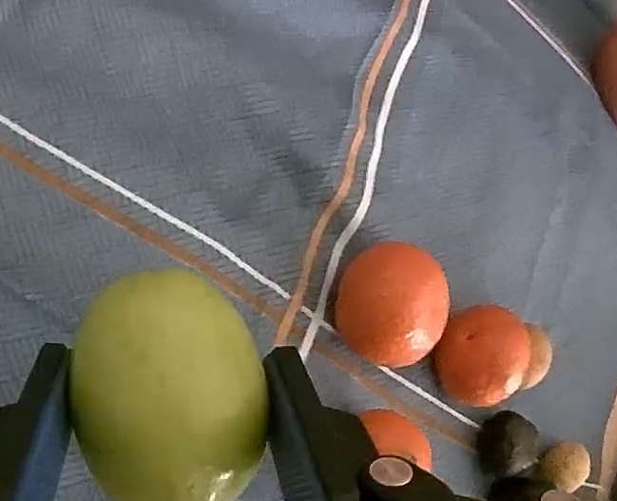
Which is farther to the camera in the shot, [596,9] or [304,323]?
[596,9]

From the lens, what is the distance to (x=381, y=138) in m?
0.212

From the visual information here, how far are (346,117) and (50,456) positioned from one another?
15.5 cm

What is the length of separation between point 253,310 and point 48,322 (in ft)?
0.196

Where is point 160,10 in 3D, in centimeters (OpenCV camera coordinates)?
(-4.6, -7.8, 17.5)

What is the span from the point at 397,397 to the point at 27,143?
5.64 inches

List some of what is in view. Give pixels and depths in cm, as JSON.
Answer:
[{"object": "green apple", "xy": [167, 412], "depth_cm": 9.3}]

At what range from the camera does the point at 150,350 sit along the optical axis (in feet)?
0.313

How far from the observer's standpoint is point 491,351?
18.8cm

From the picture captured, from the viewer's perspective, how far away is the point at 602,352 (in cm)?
26.3

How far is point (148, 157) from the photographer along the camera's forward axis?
16.3 centimetres

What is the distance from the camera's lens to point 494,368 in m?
0.188

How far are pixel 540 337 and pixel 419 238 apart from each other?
0.207ft

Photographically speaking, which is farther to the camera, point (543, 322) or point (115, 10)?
point (543, 322)

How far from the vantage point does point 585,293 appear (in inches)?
10.32

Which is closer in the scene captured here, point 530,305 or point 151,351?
point 151,351

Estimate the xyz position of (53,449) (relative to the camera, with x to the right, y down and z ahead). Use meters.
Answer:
(-0.041, 0.034, 0.088)

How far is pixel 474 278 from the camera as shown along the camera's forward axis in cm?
22.4
